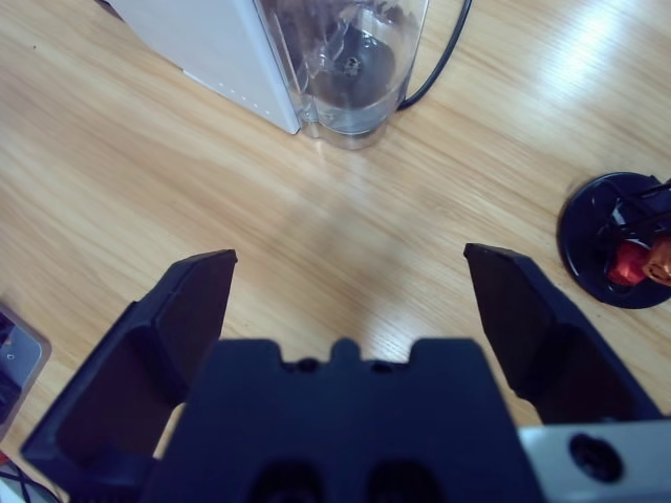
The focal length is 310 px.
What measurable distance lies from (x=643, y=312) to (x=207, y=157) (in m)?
0.39

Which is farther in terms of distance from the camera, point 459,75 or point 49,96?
point 49,96

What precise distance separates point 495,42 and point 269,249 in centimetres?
27.0

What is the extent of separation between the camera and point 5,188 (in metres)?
0.29

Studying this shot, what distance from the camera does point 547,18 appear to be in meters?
0.27

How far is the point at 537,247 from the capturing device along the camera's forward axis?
10.04 inches

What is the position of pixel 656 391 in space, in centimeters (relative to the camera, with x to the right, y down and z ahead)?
(25.0, 10.0, 23.9)

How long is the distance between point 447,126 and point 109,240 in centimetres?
31.3

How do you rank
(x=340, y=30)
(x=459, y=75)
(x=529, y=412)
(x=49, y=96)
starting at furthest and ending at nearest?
(x=49, y=96) > (x=459, y=75) > (x=529, y=412) > (x=340, y=30)

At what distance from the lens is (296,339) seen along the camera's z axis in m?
0.26

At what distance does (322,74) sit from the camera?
0.18 meters

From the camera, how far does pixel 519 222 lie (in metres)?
0.26

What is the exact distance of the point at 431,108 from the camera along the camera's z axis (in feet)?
0.89

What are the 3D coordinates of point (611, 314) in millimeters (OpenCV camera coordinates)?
(215, 39, 247)

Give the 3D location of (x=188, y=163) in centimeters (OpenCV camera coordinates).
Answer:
(-13.9, -9.2, 27.8)

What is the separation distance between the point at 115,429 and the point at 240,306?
0.669ft

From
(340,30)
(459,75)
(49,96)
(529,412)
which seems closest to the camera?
(340,30)

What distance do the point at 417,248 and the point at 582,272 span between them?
5.07 inches

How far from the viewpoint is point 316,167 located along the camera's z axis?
27.2cm

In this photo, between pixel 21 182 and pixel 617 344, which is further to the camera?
pixel 21 182

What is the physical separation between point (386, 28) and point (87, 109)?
297 mm

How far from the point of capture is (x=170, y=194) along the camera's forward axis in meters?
0.28

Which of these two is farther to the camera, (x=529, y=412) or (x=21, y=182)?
(x=21, y=182)
